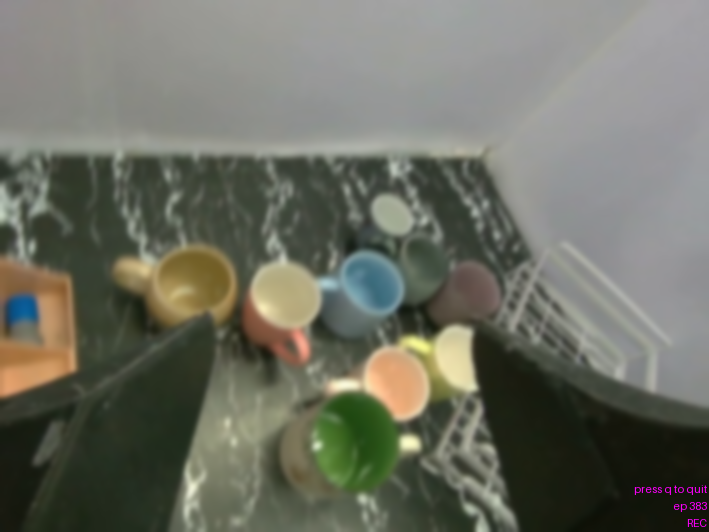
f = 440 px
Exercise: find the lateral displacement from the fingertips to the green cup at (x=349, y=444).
Right by 0.005 m.
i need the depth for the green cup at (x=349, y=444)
Roughly 0.537 m.
